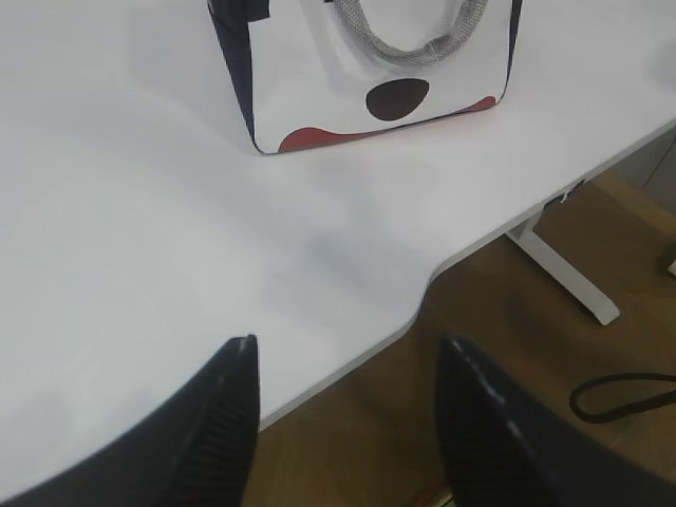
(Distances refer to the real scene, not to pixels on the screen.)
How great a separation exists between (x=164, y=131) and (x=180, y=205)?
0.098 meters

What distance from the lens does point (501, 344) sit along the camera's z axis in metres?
1.115

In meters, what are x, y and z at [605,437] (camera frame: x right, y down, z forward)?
(0.508, 0.382, 0.995)

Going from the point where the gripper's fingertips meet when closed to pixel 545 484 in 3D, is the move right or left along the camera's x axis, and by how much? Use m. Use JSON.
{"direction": "right", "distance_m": 0.023}

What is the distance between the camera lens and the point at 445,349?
11.1cm

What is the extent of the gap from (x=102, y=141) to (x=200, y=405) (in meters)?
0.456

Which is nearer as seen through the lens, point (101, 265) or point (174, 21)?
point (101, 265)

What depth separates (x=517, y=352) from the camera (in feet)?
3.624

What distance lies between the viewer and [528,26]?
23.77 inches

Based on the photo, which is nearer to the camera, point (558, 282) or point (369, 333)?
point (369, 333)

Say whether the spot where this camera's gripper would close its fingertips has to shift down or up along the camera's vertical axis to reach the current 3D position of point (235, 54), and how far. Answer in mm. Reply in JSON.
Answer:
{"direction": "up", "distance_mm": 179}

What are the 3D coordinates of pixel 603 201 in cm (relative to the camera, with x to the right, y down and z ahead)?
(69.9, -9.2, 137.9)

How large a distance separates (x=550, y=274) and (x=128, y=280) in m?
1.046

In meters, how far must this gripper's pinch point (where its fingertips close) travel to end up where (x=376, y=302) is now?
0.259

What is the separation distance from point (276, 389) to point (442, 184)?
224 millimetres

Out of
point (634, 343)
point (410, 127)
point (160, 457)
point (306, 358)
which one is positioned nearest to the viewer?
point (160, 457)

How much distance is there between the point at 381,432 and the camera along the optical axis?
1.002 metres

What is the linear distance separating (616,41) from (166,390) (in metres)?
0.585

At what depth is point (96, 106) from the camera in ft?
1.687

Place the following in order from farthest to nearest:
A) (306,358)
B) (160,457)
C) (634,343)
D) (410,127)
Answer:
(634,343) > (410,127) > (306,358) > (160,457)

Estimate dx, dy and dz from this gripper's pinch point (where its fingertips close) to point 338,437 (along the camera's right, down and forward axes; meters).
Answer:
(-0.002, 0.349, 0.874)

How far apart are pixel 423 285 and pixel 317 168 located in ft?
0.482

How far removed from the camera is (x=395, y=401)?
103.8 cm

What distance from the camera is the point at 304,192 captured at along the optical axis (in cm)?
44.3

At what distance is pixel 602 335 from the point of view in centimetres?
113.0

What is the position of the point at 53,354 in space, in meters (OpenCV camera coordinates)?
(-0.191, 0.079, 0.353)
